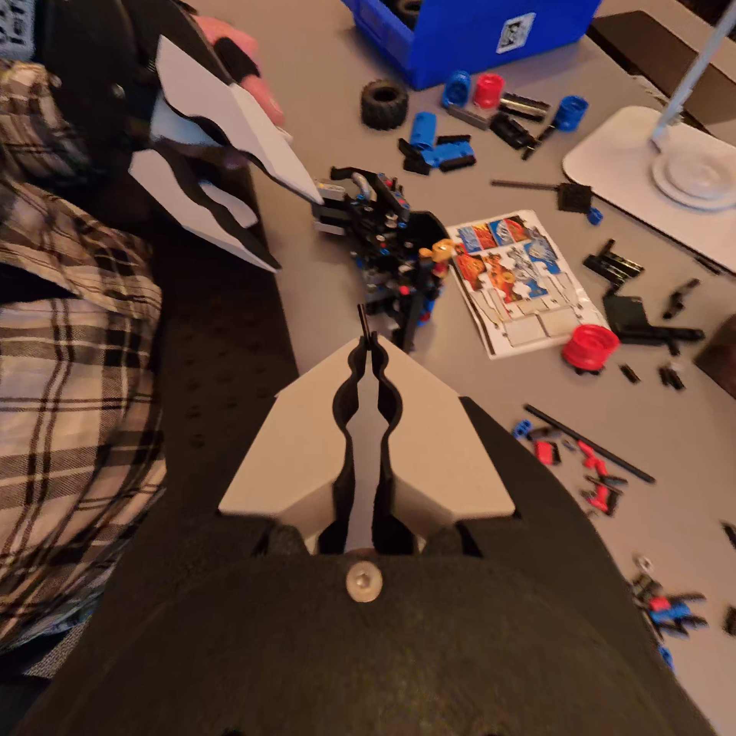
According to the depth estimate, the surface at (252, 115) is 6.3 inches from the camera.
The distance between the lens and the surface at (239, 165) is 9.4 inches.
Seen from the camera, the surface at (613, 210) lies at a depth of 12.3 inches.
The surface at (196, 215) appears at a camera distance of 7.4 inches.
